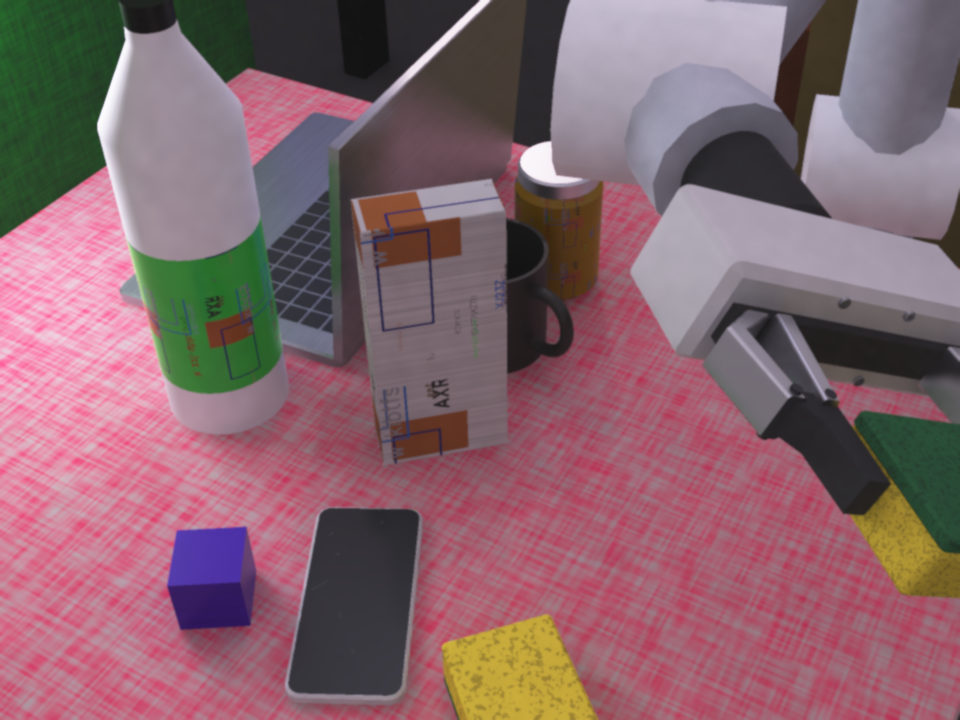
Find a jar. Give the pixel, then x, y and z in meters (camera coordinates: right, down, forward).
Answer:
(561, 220), at (0.062, -0.106, 0.915)

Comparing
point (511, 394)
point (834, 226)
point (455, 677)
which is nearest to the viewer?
point (834, 226)

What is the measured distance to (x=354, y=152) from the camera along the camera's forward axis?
800 millimetres

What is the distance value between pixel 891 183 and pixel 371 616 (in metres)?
0.456

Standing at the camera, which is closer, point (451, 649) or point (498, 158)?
point (451, 649)

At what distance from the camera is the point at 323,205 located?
41.68 inches

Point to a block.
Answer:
(212,578)

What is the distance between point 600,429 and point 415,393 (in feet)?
0.476

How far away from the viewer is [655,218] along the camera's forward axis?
3.467ft

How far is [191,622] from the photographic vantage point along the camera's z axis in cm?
73.6

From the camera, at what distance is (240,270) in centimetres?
78.7

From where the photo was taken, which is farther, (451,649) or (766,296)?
(451,649)

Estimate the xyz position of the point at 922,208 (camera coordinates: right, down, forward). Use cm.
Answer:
(30.5, -10.5, 83.4)

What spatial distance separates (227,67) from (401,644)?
739mm

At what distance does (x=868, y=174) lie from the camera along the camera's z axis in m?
0.832

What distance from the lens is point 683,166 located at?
0.544 meters

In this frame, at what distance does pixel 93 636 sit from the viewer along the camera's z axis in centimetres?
73.8

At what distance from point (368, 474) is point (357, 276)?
0.480 feet

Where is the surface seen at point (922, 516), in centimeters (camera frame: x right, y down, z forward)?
(13.7, 4.8, 37.3)
